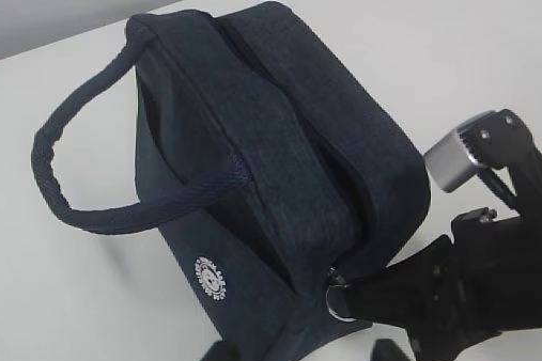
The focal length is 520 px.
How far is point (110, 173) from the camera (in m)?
0.477
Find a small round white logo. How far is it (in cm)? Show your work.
Position in the image: (211, 278)
Endpoints: (200, 257), (221, 300)
Span in the image = sqrt((221 - 200)^2 + (300 - 257)^2) = 48 px
Actual span ≈ 3.1 cm
Depth = focal length * actual span / span in the image = 520 * 3.1 / 48 = 33.6 cm
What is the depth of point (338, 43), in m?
0.598
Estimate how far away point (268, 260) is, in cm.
26.4
